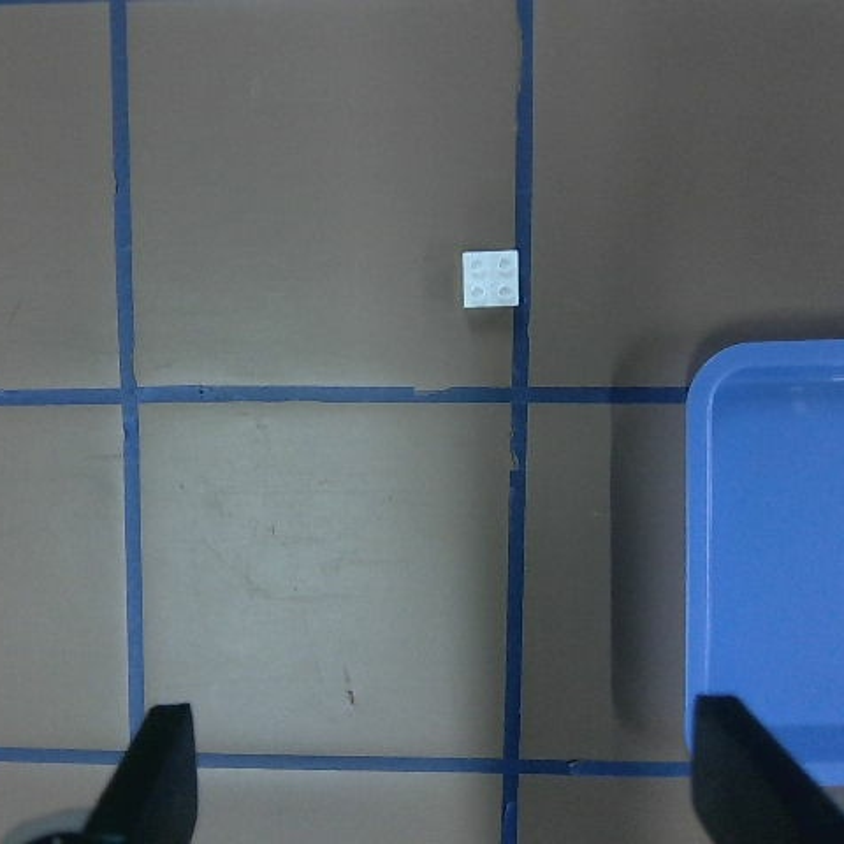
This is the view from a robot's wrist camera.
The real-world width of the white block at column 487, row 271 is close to 3 cm.
